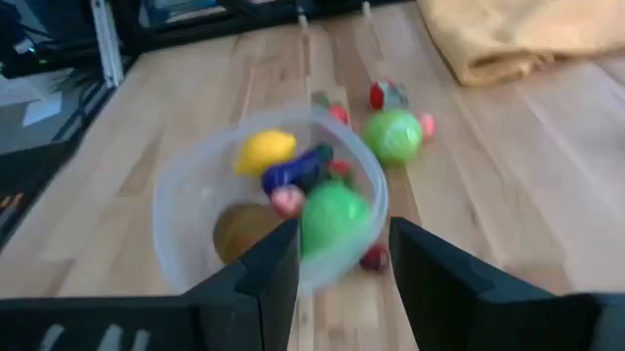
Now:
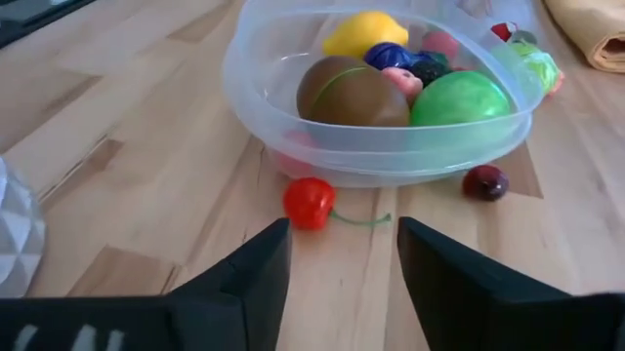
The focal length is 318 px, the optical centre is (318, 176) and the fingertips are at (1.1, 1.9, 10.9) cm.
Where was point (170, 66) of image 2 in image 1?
[124, 227]
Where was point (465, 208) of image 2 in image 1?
[364, 284]
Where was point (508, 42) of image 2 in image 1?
[382, 110]
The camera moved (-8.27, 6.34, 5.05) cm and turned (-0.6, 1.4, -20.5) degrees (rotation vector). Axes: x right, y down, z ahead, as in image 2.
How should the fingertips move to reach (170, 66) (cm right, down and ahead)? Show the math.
In image 1: (124, 227)
Lens distortion: small
With the camera's turn undone = (124, 227) rotated by (0.6, -1.4, 20.5) degrees = (108, 151)
Parallax in y = 151 - 66 = 85 px
Pixels from centre = 151 - 176 = -25 px
Depth = (focal length * move down - pixels from centre * move ahead) / parallax = (318 * 6.34 - (-25) * 5.05) / 85 = (2016.12 - (-126.25)) / 85 = 2142.37 / 85 = 25.2 cm
Right of the camera = (x - centre x) * depth / focal length = (170 - 318) * 25.2 / 318 = -11.7 cm
Down from the camera = (y - centre y) * depth / focal length = (66 - 176) * 25.2 / 318 = -8.7 cm
Offset = (right, down, depth) - fingertips = (-11.7, -8.7, 25.2) - (1.1, 1.9, 10.9) = (-12.8, -10.6, 14.3) cm
Between the fingers? no
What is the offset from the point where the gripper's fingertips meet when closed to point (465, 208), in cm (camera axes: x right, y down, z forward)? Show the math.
In image 1: (364, 284)
Lens distortion: small
With the camera's turn undone = (364, 284) rotated by (0.6, -1.4, 20.5) degrees = (316, 288)
Parallax in x = 316 - 465 = -149 px
Pixels from centre = 316 - 318 = -2 px
Depth = (focal length * move right - pixels from centre * move ahead) / parallax = (318 * (-8.27) - (-2) * 5.05) / (-149) = (-2629.86 - (-10.1)) / (-149) = -2619.76 / (-149) = 17.6 cm
Right of the camera = (x - centre x) * depth / focal length = (465 - 318) * 17.6 / 318 = 8.1 cm
Down from the camera = (y - centre y) * depth / focal length = (208 - 176) * 17.6 / 318 = 1.8 cm
Offset = (right, down, depth) - fingertips = (8.1, 1.8, 17.6) - (1.1, 1.9, 10.9) = (7.0, -0.1, 6.7) cm
Between the fingers? no
